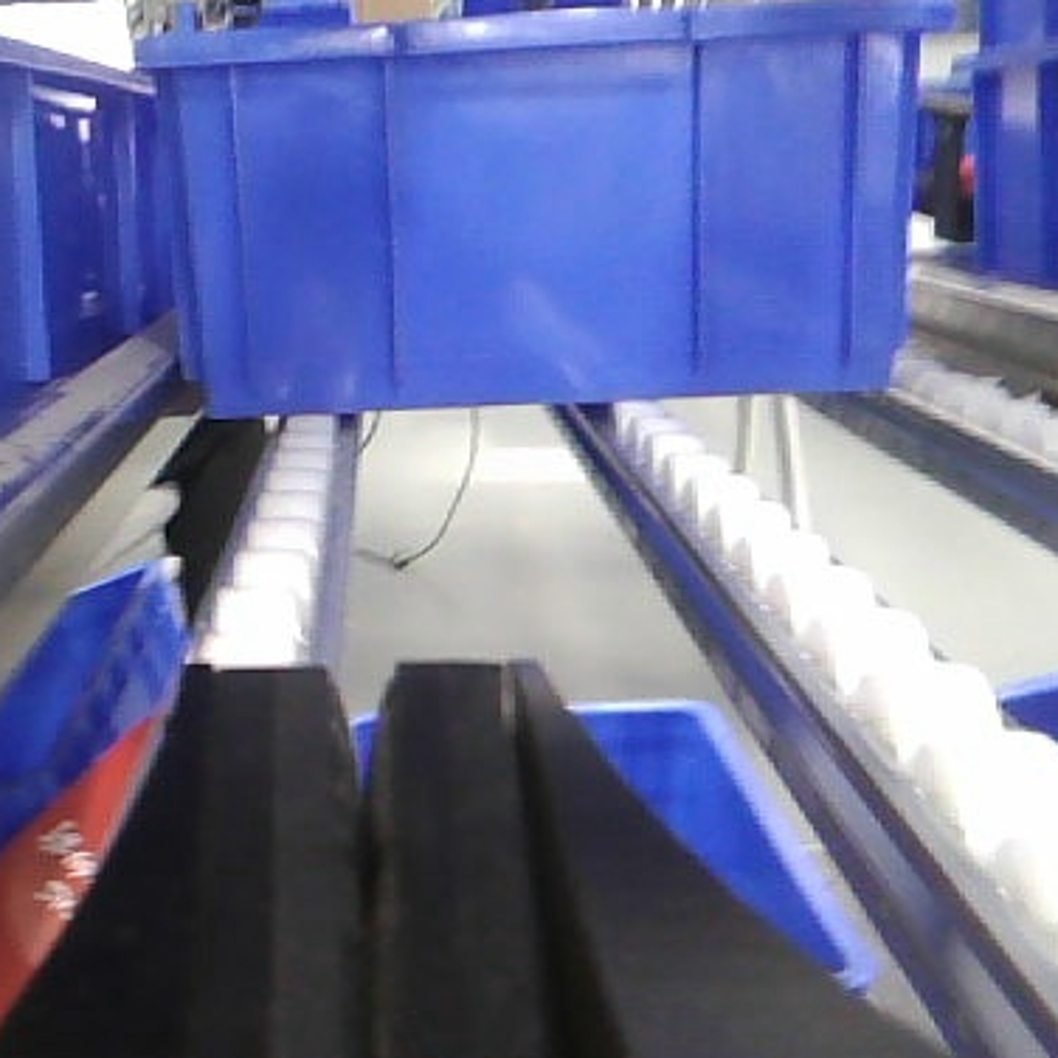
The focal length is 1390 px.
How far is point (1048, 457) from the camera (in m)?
0.52
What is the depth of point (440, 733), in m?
0.10
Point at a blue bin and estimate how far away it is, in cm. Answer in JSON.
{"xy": [609, 201], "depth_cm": 62.2}
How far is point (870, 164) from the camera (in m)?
0.62
